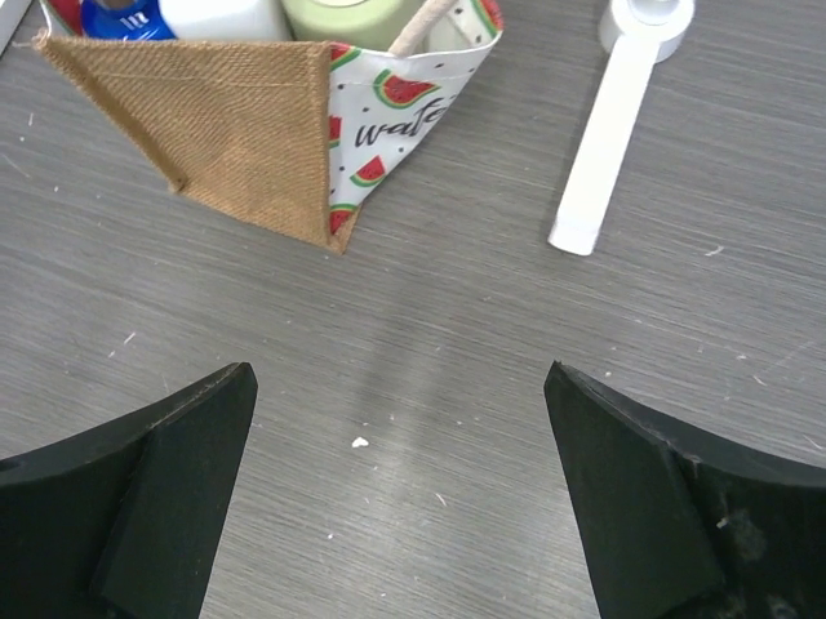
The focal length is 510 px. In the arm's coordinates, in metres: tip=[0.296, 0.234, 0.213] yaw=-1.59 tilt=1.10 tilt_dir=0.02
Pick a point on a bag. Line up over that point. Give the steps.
Bag: pixel (276, 134)
Going straight down, the gripper lands at: (427, 408)
Gap right in the image ~ -0.081 m
Gap up in the image ~ 0.150 m
Image right, in the arm's axes = (cos(yaw), sin(yaw)) = (cos(-1.59), sin(-1.59)) = (-0.019, -1.000)
Image up, in the arm's axes = (-sin(yaw), cos(yaw)) = (1.000, -0.019)
Move = gap right * image right + gap up * image up = -0.081 * (-0.019, -1.000) + 0.150 * (1.000, -0.019) = (0.152, 0.078) m
Target = tip + move = (0.296, 0.234) + (0.152, 0.078) = (0.448, 0.312) m
Length of the move = sqrt(0.152**2 + 0.078**2) = 0.171 m
Lined up already (within 0.02 m)? 0.171 >= 0.02, so no
